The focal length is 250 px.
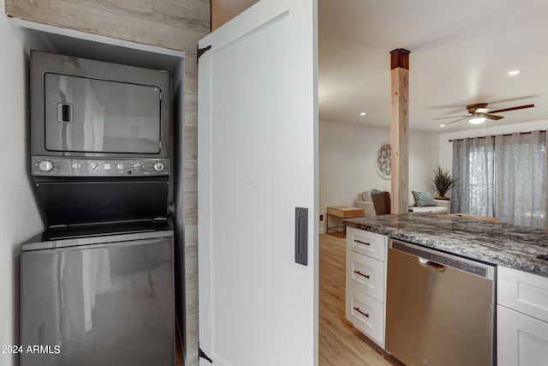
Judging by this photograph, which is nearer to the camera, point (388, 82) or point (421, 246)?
point (421, 246)

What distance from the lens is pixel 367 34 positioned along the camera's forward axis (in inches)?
86.6

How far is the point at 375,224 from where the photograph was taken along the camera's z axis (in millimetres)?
1864

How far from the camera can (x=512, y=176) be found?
546cm

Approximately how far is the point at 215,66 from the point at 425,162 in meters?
7.45

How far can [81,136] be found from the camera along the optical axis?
129 centimetres

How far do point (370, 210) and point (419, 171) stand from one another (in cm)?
277

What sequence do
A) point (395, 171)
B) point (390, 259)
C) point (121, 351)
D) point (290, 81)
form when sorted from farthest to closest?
point (395, 171), point (390, 259), point (121, 351), point (290, 81)

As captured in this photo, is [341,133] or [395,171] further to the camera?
[341,133]

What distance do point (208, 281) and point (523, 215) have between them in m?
6.82

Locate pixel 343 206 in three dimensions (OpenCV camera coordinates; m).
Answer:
(1.61, 0.53, 5.82)

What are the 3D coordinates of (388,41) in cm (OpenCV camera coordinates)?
(106, -131, 232)

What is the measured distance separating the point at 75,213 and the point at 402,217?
235cm

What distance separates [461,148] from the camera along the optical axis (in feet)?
21.3

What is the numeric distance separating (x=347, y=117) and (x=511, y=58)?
2.84 metres

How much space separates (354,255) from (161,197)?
1.47 metres

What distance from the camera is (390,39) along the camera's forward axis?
2293 millimetres

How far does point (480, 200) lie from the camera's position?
598cm

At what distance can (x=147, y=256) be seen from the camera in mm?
1349

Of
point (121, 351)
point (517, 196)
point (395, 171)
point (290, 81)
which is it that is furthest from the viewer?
point (517, 196)

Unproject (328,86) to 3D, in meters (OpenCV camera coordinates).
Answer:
(0.75, -1.34, 3.47)

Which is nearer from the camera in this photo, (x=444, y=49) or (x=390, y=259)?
(x=390, y=259)

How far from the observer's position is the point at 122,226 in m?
1.49
